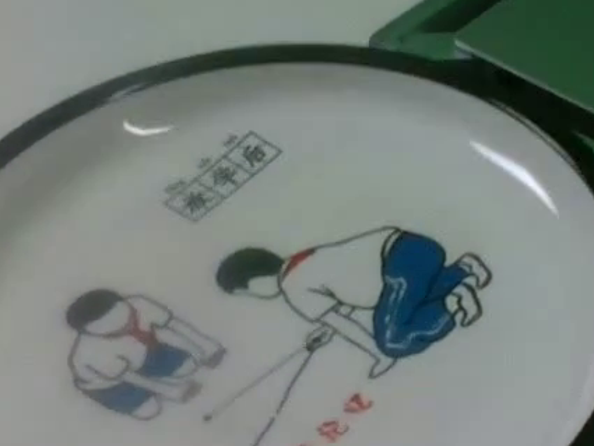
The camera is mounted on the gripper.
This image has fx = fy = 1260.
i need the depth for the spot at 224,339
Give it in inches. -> It's 12.8 in away.
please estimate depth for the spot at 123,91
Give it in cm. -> 37.5 cm or so.
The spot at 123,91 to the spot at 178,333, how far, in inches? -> Straight line: 3.3 in.
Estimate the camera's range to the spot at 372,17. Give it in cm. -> Roughly 43.2 cm.
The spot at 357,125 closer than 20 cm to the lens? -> no
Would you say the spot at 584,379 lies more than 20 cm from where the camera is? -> yes
